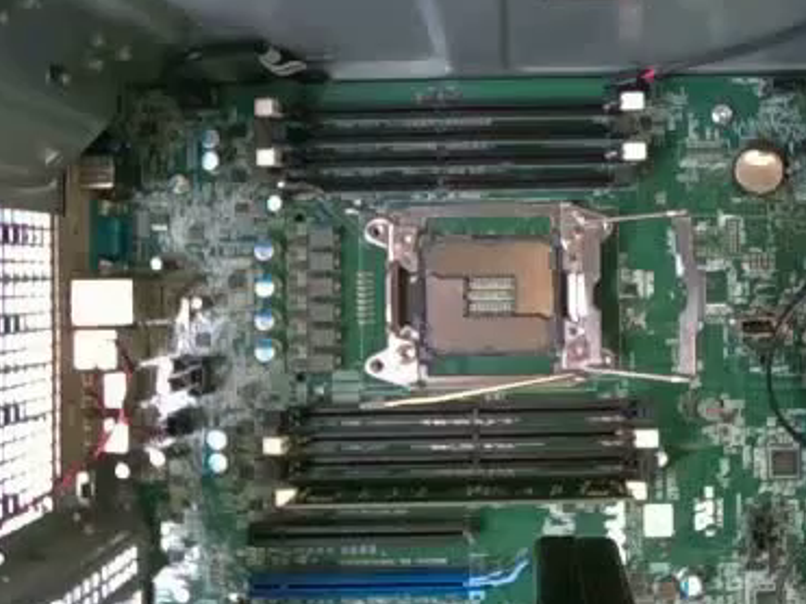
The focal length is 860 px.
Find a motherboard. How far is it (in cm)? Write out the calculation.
Position in the image: (459, 320)
Edge pixels: (126, 407), (764, 339)
Size in the image = √((764 - 126)² + (407 - 339)²) = 642 px
Actual size ≈ 26.4 cm
Distance = focal length · actual size / size in the image = 860 · 26.4 / 642 = 35.4 cm
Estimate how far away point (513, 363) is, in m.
0.354
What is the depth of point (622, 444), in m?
0.348
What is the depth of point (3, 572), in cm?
27.6
